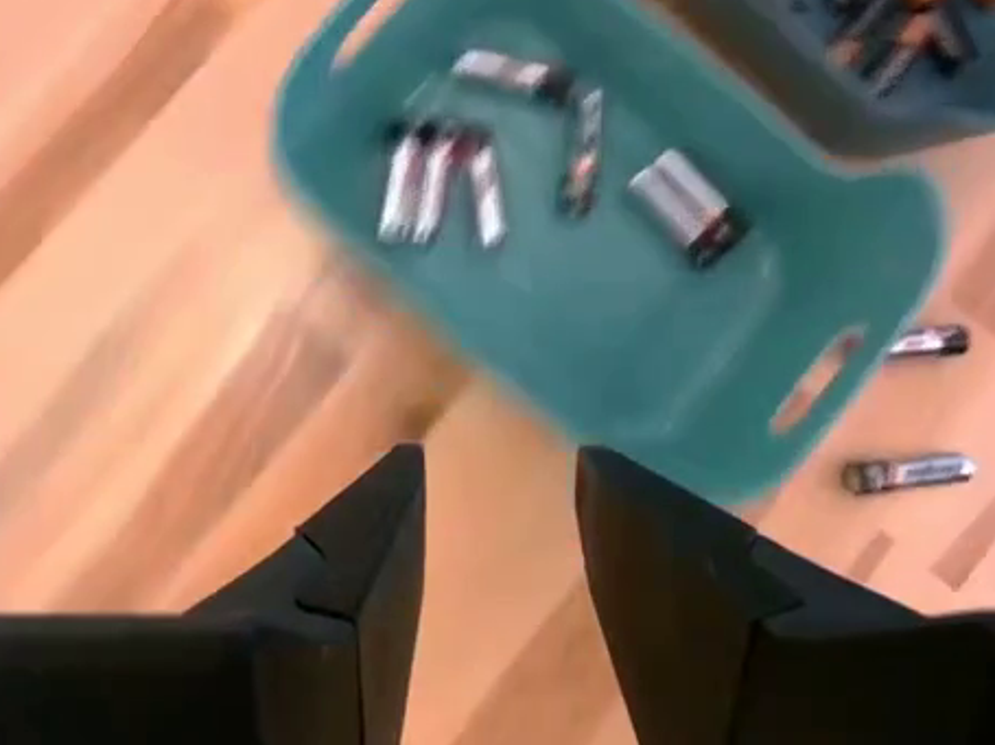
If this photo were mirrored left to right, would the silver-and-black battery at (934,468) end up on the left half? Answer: yes
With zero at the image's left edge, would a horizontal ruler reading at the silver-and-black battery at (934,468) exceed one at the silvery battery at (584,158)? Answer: yes
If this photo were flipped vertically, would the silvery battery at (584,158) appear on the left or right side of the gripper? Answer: right
